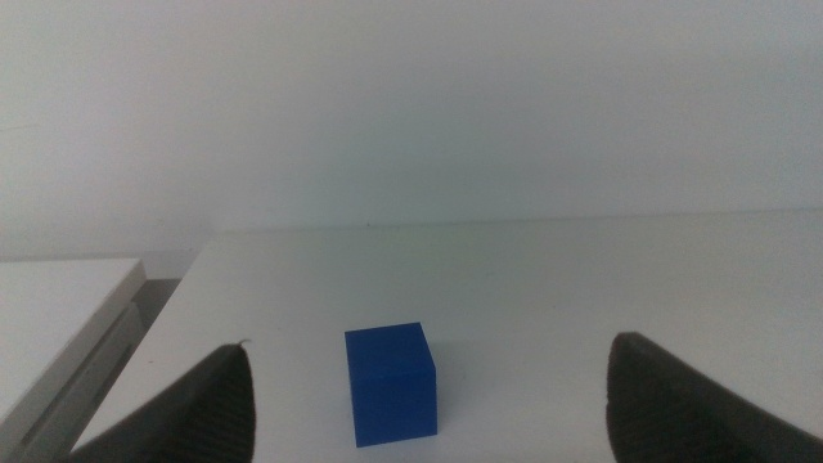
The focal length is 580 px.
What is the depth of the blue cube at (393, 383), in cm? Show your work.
Physical size ~ 4.7 cm
Opposite edges: (351, 388), (434, 380)
Size in the image = sqrt((434 - 351)**2 + (388 - 380)**2) = 83 px
Distance = focal length * physical size / size in the image = 580 * 4.7 / 83 = 32.8 cm
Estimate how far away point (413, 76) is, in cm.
56.5
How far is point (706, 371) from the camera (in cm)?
40.5
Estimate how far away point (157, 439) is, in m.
0.082
